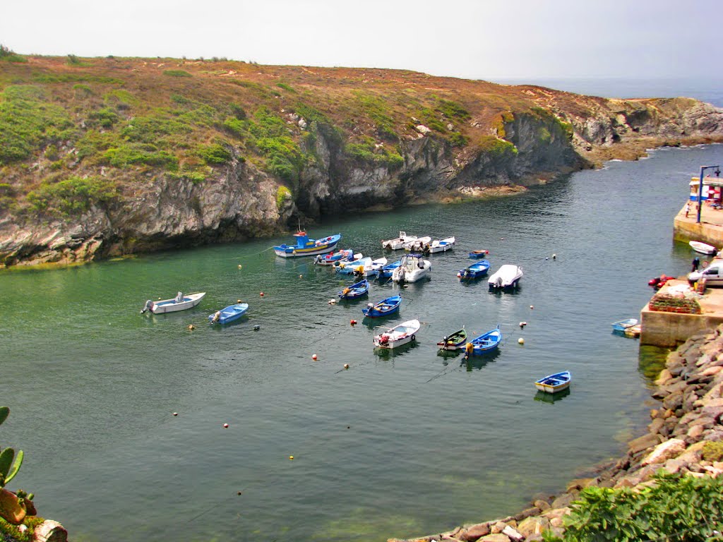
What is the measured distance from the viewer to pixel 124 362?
2122 inches

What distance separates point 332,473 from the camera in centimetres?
3700

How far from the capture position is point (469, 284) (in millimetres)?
73625

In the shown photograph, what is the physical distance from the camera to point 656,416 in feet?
134

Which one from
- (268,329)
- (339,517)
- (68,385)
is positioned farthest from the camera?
(268,329)

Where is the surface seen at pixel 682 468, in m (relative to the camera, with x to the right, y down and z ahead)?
(14.06, 8.64, 28.95)

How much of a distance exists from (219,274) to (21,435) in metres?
37.9

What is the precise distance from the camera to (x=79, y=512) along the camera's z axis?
113 feet

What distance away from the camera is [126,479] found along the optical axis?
3716 cm

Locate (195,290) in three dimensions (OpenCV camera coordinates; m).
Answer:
(-18.08, 2.12, 72.19)

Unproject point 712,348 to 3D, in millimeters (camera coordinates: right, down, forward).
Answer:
(24050, 5352, 45344)

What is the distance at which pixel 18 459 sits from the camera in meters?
25.1

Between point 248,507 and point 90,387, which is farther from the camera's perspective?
point 90,387

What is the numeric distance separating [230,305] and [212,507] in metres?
33.2

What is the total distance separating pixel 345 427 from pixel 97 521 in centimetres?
1528

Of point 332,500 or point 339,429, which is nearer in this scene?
point 332,500

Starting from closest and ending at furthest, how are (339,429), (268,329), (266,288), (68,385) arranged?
1. (339,429)
2. (68,385)
3. (268,329)
4. (266,288)

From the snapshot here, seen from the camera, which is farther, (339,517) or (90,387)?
(90,387)

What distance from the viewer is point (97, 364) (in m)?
53.4

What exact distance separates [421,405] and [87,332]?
109ft

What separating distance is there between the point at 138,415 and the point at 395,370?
62.6ft

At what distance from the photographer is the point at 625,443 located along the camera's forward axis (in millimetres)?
38438

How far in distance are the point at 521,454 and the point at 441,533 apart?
30.7 feet
